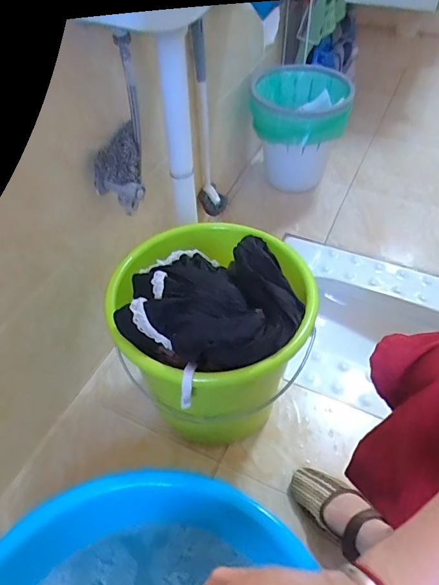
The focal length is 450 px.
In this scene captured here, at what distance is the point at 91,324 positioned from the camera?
84.4 cm

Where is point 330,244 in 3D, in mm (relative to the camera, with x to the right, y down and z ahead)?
(288, -125, 1162)

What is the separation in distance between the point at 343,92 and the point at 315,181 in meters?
0.23

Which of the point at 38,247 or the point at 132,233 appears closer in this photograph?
the point at 38,247

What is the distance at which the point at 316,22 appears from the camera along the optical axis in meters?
1.21

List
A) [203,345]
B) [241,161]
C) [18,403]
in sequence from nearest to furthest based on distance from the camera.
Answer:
1. [203,345]
2. [18,403]
3. [241,161]

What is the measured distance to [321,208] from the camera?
1.19m

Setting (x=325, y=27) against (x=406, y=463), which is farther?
(x=325, y=27)

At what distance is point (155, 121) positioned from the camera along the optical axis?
32.18 inches

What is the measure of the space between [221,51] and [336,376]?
2.394ft

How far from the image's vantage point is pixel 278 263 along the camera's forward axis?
71.0 centimetres

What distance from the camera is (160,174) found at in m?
0.89

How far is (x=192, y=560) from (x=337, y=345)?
53.3cm

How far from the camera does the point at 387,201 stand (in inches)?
47.15

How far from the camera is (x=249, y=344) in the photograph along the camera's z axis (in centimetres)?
56.8

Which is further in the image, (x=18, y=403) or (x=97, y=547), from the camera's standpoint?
(x=18, y=403)

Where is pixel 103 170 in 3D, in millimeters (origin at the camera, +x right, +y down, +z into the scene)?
(-186, -196, 716)

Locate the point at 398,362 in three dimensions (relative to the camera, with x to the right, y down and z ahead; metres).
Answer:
(0.178, 0.070, 0.444)

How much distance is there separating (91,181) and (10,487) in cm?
53.8

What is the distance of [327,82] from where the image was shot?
1.12 meters

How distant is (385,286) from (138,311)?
0.70 m

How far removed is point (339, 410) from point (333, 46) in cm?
111.5

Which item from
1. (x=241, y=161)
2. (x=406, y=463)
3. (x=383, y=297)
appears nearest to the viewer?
(x=406, y=463)
